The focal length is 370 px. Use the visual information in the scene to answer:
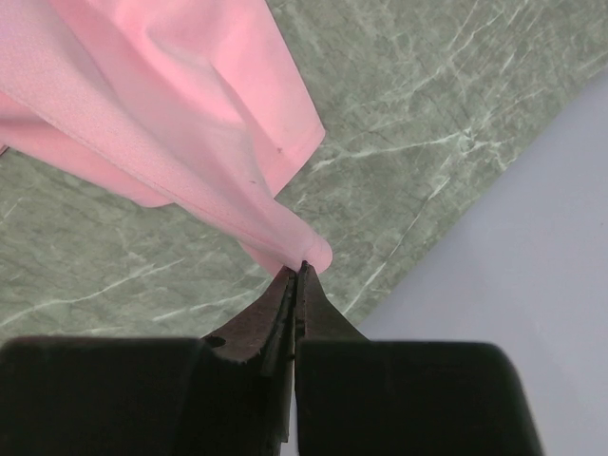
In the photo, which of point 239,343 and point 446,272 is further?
point 446,272

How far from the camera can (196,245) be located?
28.9 cm

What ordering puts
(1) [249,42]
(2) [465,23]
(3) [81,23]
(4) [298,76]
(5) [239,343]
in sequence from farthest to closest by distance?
(2) [465,23]
(4) [298,76]
(1) [249,42]
(3) [81,23]
(5) [239,343]

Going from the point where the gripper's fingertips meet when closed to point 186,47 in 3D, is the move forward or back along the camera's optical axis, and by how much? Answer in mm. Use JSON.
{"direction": "forward", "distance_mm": 79}

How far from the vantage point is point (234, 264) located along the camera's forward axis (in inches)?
12.25

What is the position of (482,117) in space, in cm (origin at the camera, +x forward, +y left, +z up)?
(37.3, -17.2, 10.9)

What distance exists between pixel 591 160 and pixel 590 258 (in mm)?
126

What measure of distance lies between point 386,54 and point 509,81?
0.16 meters

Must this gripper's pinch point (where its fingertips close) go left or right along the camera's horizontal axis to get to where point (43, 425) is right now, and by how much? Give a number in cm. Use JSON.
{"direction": "left", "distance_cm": 1.6}

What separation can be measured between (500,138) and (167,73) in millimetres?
338

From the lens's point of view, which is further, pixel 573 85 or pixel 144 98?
pixel 573 85

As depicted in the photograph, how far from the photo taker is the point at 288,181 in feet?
0.99

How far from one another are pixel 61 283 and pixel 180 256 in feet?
0.26

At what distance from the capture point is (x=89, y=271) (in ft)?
0.85

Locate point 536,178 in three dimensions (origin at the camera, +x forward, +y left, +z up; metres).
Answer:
(0.430, -0.261, 0.056)

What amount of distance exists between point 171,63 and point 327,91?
11.6 centimetres

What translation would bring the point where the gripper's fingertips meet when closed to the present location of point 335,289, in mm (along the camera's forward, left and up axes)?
(226, -30, -45)

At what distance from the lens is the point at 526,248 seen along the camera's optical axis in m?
0.39

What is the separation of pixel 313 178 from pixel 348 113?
0.194 ft

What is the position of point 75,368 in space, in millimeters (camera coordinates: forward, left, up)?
(33, 21, -12)

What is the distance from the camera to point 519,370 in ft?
1.08

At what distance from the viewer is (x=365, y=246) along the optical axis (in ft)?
1.22

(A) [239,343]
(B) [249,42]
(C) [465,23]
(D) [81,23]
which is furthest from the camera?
(C) [465,23]

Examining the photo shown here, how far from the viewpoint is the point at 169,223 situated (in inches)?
10.71

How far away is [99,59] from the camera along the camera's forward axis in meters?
0.20

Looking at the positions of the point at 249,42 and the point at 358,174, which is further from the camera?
the point at 358,174

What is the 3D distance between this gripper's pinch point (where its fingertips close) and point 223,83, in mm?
159
